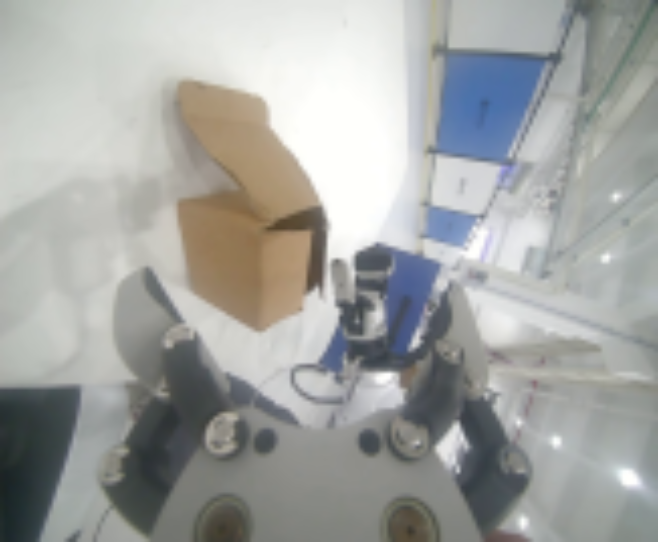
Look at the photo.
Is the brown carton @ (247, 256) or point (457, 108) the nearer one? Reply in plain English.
The brown carton @ (247, 256) is closer to the camera.
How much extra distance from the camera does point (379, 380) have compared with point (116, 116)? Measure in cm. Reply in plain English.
Looks like 18.5 centimeters.
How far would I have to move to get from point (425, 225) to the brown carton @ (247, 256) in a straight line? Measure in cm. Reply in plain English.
Approximately 541.0 centimeters.
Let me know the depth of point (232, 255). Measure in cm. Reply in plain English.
Maybe 16.6 centimeters.
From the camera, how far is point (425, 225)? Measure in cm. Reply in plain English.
It's about 500.7 centimeters away.
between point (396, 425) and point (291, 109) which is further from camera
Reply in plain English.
Point (291, 109) lies farther out.
